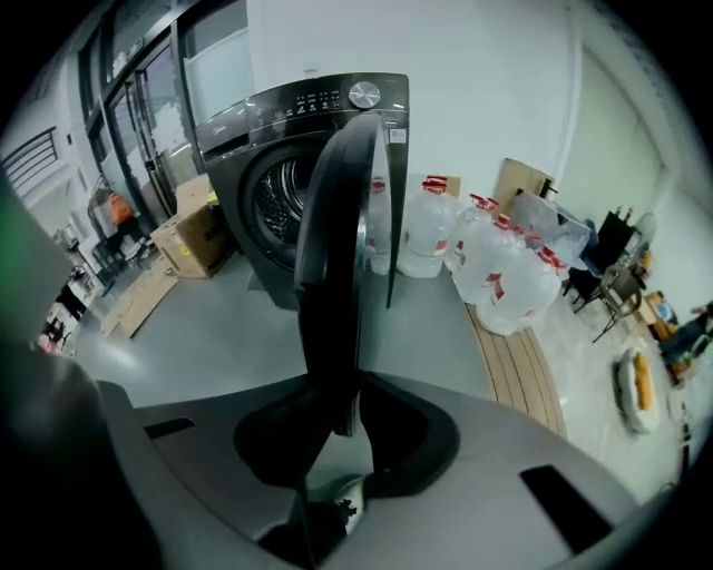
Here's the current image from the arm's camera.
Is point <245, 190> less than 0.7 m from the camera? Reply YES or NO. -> YES
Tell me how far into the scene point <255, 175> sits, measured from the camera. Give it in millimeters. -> ~368 mm
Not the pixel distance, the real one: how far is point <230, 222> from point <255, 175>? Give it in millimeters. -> ~205 mm
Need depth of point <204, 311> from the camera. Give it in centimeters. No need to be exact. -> ~83 cm
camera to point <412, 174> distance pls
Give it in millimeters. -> ~904 mm
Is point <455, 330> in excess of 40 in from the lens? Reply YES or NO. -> NO
